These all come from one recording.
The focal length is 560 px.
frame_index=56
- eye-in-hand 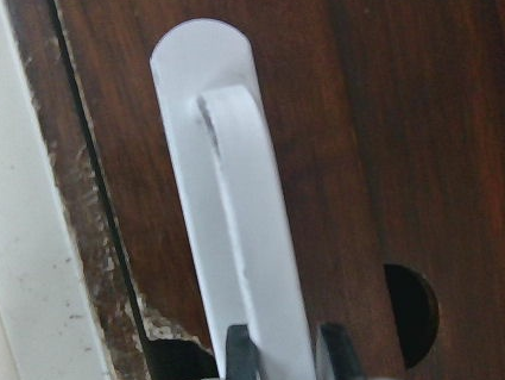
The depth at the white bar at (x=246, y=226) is 0.138 m.
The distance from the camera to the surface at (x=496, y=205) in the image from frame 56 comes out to 0.194 m.
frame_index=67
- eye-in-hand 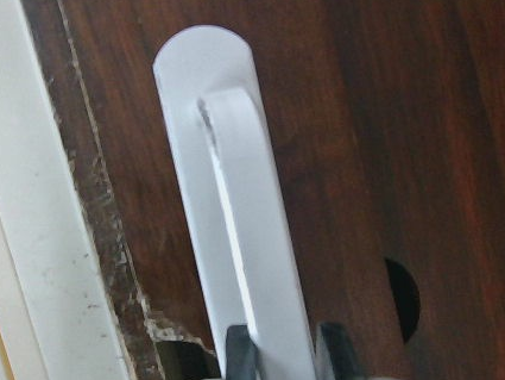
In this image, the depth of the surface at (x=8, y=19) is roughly 0.194 m.
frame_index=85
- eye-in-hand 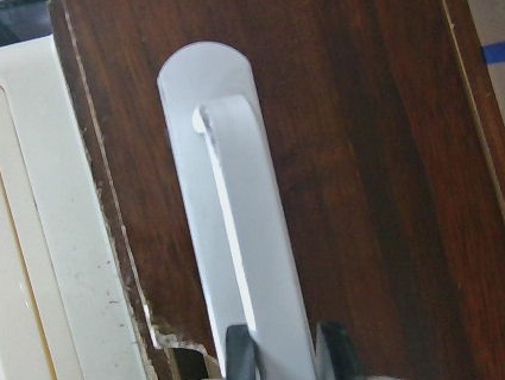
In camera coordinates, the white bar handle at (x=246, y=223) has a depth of 0.142 m.
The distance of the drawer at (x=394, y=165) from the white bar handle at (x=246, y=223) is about 0.153 m.
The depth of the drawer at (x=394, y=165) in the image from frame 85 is 0.276 m.
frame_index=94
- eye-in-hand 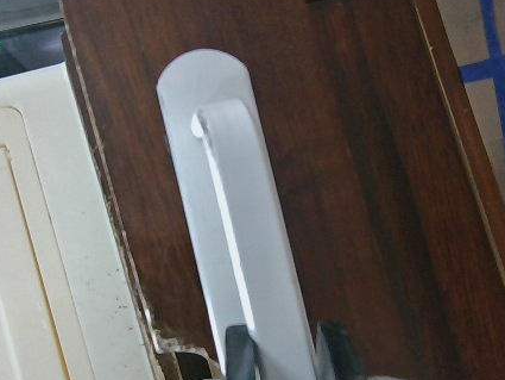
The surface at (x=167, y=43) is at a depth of 0.183 m.
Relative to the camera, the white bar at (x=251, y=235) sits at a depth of 0.144 m.
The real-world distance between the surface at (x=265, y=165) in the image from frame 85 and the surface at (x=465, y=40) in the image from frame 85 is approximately 0.190 m.
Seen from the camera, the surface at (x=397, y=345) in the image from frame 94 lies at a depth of 0.186 m.
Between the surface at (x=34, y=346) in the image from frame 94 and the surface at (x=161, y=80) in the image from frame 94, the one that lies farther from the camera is the surface at (x=34, y=346) in the image from frame 94.
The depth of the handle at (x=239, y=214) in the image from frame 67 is 0.137 m.
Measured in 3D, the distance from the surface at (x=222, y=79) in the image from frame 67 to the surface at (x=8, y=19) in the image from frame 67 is 0.086 m.
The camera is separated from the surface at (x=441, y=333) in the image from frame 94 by 0.290 m.
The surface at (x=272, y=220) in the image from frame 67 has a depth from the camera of 0.139 m.
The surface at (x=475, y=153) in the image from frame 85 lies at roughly 0.282 m from the camera.
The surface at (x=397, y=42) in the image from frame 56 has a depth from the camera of 0.186 m.
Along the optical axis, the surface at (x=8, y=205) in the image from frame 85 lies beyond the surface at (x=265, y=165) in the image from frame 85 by 0.108 m.
